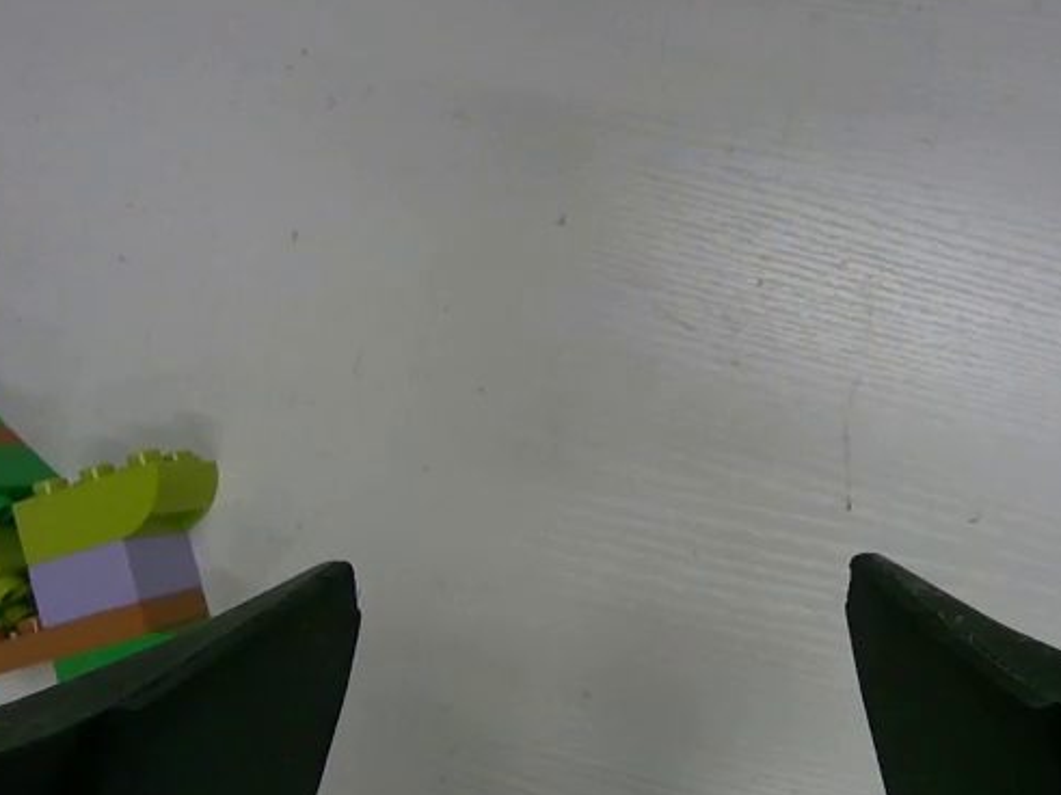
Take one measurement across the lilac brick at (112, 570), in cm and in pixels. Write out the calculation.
Actual span ~ 1.8 cm
Opposite edges: (106, 546), (122, 606)
Apparent span = sqrt((122 - 106)**2 + (606 - 546)**2) = 62 px
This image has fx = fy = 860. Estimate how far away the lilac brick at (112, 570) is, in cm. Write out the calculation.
Depth = focal length * actual span / apparent span = 860 * 1.8 / 62 = 25.0 cm
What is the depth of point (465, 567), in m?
0.27
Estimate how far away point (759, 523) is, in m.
0.26
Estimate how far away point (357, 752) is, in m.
0.27
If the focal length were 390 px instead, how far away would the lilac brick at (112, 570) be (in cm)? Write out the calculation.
Depth = focal length * actual span / apparent span = 390 * 1.8 / 62 = 11.3 cm
